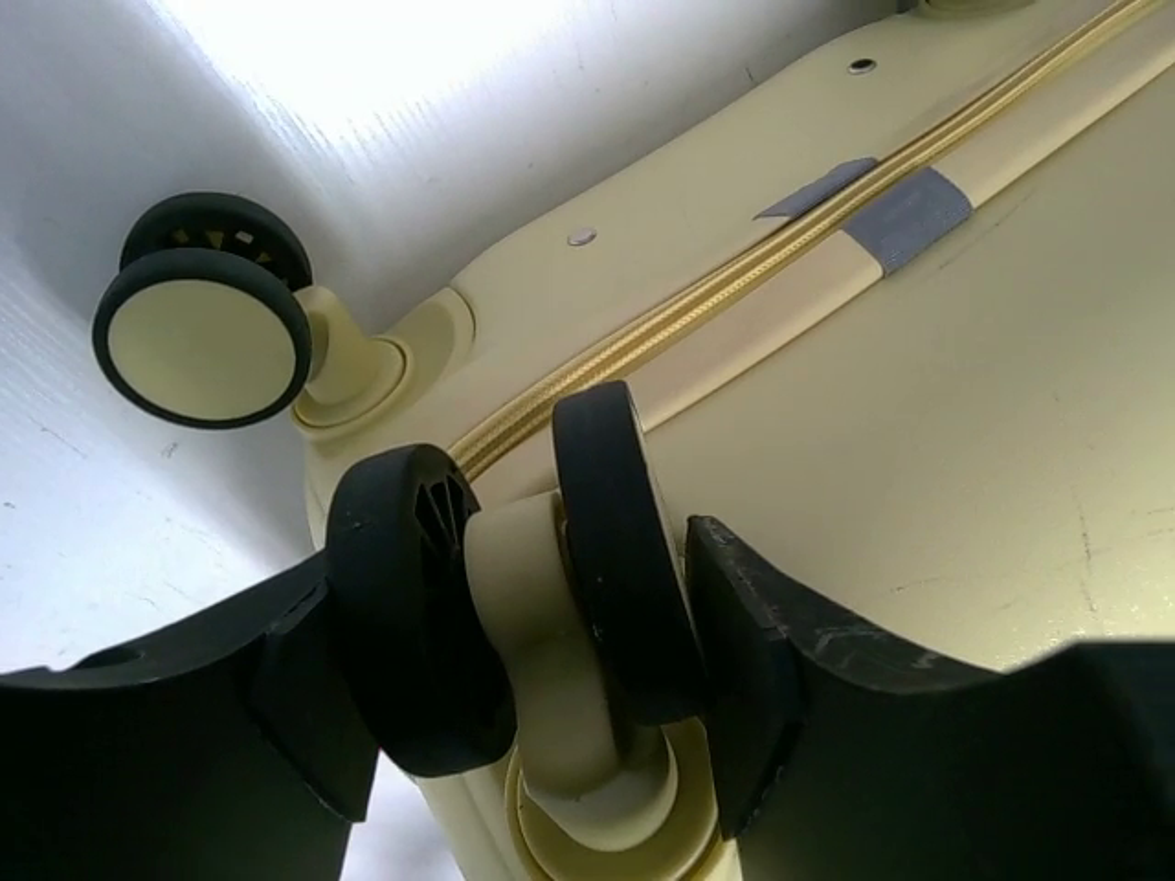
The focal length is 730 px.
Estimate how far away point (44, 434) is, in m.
0.236
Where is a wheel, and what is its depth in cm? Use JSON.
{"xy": [614, 531], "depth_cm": 11.1}
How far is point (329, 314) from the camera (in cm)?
23.1
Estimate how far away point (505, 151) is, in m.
0.264
